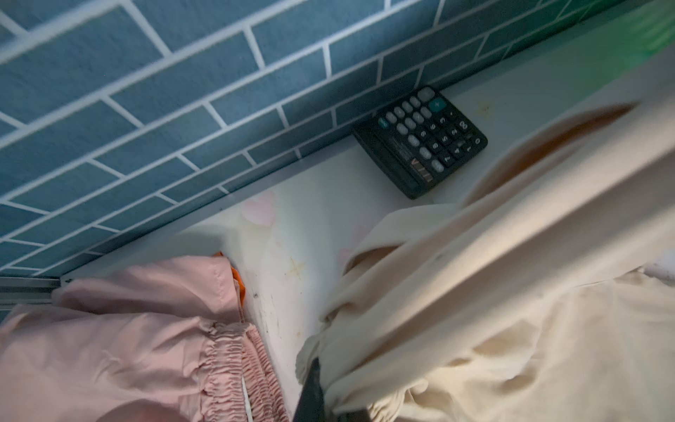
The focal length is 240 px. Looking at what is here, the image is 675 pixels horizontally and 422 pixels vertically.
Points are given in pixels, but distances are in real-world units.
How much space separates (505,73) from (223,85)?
1.270 ft

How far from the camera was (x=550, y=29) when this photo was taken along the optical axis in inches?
13.49

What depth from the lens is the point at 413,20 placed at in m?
0.229

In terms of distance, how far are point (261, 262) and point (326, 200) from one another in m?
0.116

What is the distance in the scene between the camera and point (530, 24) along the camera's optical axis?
0.316m

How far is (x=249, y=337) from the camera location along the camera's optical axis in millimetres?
263

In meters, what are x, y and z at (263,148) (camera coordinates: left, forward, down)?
(0.079, 0.281, -0.089)

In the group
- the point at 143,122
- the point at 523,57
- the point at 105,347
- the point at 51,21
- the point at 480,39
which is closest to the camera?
the point at 51,21

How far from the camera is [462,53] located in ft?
0.996

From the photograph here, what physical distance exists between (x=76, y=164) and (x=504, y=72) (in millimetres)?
516

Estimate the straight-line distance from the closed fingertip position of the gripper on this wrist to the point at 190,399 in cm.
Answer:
20.1

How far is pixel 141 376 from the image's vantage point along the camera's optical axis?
0.219 m

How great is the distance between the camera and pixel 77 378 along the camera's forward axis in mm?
212

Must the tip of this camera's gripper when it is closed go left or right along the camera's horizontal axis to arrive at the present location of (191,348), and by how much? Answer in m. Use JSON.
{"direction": "left", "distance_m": 0.132}

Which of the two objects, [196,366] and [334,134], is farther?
[334,134]

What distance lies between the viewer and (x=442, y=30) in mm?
257

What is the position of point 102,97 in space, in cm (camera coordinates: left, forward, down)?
(15.8, 16.5, -8.6)

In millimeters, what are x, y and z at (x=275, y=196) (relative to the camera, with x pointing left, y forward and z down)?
(76, 335, -43)

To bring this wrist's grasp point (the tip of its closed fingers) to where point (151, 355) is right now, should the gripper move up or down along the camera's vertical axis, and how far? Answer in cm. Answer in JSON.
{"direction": "down", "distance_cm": 6.0}

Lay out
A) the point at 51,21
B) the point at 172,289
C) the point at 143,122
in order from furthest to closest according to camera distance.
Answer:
the point at 172,289, the point at 143,122, the point at 51,21

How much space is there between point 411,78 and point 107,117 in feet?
1.023

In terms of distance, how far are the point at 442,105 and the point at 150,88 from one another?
32.4cm

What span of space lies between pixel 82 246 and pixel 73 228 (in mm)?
38

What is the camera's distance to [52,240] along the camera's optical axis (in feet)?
0.815

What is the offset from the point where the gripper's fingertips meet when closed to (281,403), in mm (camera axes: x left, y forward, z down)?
(52, 169, 131)

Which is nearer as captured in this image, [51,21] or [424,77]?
[51,21]

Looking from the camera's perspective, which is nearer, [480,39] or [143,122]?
[143,122]
